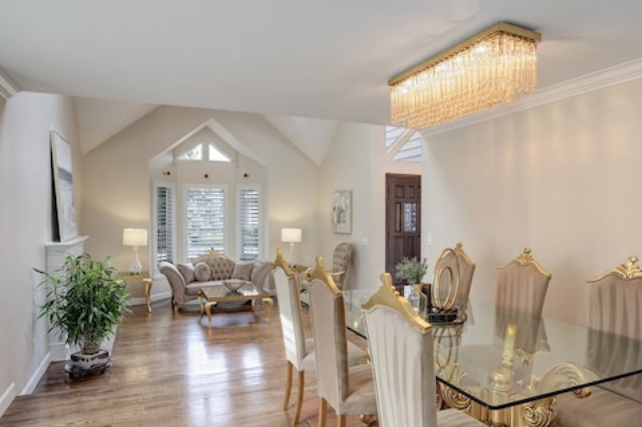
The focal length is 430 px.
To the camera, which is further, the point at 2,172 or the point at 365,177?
the point at 365,177

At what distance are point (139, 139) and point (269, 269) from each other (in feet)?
9.88

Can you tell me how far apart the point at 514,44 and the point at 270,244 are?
6.35m

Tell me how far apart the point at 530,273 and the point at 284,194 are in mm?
5647

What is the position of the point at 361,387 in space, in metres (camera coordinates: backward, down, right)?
(-2.40, 0.97, 0.23)

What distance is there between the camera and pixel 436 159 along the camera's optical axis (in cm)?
462

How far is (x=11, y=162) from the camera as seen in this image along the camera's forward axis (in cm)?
328

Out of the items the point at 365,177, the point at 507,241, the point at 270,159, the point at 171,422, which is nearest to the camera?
the point at 171,422

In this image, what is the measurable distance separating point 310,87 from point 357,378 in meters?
2.12

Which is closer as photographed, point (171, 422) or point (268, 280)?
point (171, 422)

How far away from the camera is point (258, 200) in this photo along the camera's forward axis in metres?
8.35

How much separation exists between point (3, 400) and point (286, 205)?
221 inches

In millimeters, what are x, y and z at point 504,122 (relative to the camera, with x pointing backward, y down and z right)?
(-3782, -791, 1605)

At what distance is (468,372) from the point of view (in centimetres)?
199

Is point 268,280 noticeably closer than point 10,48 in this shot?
No

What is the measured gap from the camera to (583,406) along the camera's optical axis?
6.84 ft

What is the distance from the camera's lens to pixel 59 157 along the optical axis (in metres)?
4.70

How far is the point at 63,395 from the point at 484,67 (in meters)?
3.87

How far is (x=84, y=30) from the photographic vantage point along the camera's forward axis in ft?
7.43

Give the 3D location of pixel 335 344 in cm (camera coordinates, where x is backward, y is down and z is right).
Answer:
(-225, 69, 7)

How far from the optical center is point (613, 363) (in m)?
2.05

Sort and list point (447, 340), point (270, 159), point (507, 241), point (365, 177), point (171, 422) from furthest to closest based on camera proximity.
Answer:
point (270, 159)
point (365, 177)
point (507, 241)
point (171, 422)
point (447, 340)

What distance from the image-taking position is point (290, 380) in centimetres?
320
